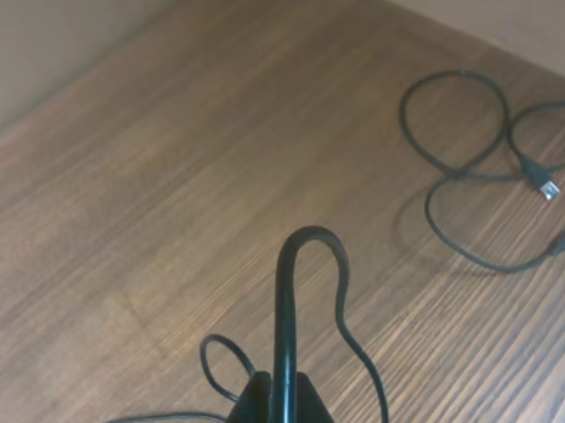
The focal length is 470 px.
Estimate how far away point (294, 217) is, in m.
0.455
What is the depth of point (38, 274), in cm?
46.3
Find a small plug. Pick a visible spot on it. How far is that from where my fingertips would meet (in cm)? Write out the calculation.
Where the fingertips would meet: at (279, 393), depth ~ 9.5 cm
Small plug: at (538, 175), depth ~ 43.6 cm
Ahead = object depth - fingertip depth = 43.6 - 9.5 = 34.1 cm
Right of the fingertips ~ 24.3 cm
Down from the fingertips ~ -7.9 cm
Distance = sqrt(ahead**2 + right**2 + down**2) = sqrt(34.1**2 + 24.3**2 + (-7.9)**2) = 42.6 cm
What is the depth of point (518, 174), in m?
0.445
